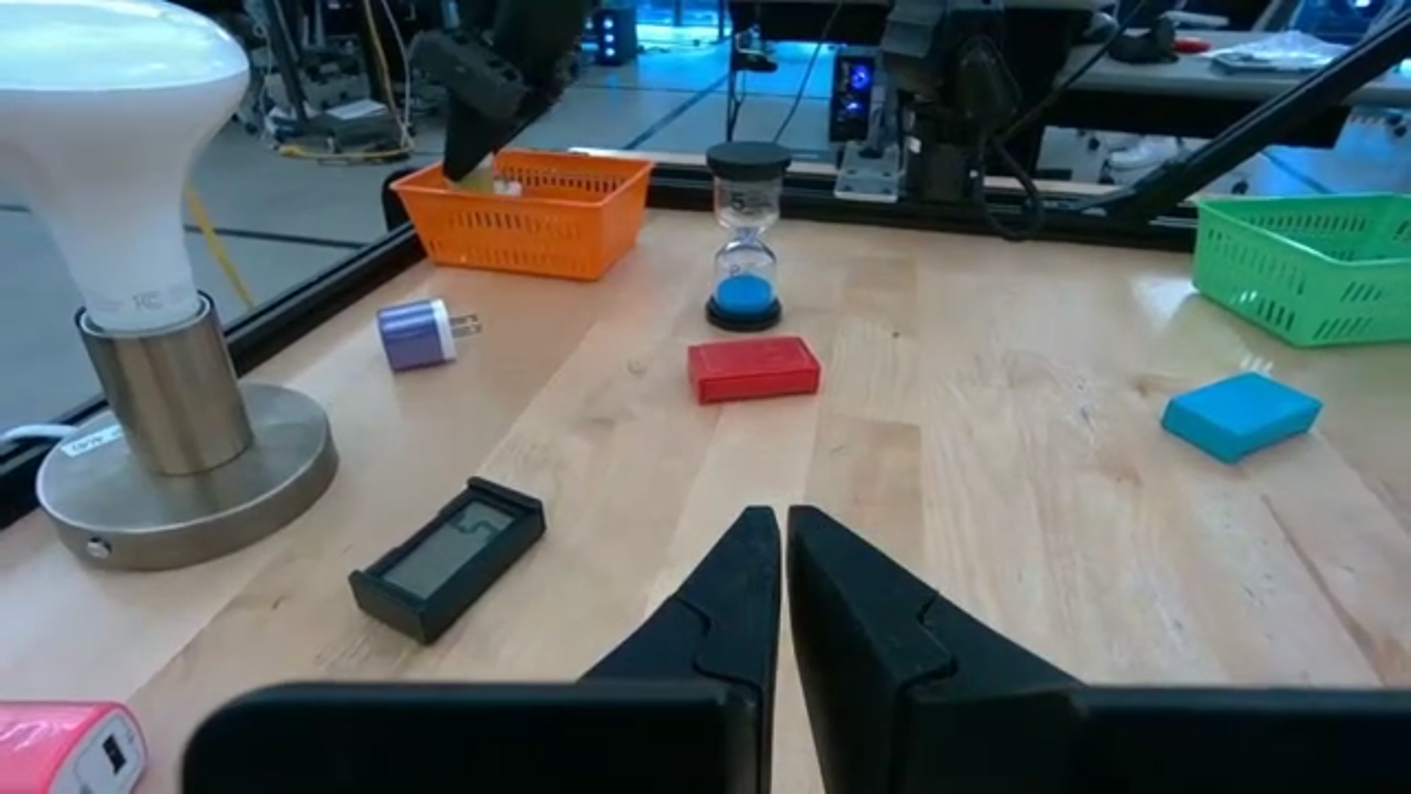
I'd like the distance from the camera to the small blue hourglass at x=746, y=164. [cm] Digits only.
37.0

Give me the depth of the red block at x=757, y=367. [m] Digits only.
0.356

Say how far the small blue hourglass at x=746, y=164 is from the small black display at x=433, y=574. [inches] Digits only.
9.8

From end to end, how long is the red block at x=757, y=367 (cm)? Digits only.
6.4

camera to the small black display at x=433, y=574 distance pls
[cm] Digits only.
24.2

